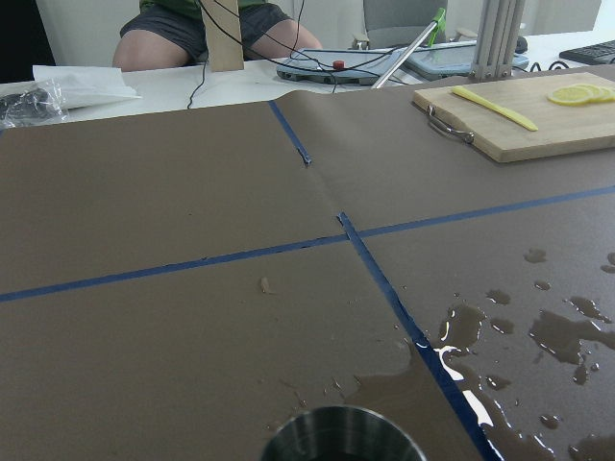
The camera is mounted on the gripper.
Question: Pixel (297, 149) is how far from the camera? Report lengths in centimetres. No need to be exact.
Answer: roughly 57 centimetres

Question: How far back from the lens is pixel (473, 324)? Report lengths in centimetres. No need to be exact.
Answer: roughly 32 centimetres

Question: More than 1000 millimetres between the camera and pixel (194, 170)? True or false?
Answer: false

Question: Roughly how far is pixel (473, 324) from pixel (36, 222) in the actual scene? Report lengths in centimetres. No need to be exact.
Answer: roughly 42 centimetres

